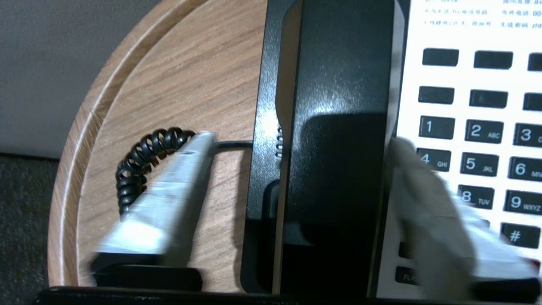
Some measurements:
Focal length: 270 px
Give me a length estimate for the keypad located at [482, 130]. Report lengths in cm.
The overall length of the keypad located at [482, 130] works out to 1.5 centimeters.
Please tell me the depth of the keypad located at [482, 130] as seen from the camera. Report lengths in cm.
Judging by eye, the keypad located at [482, 130] is 12.1 centimeters from the camera.
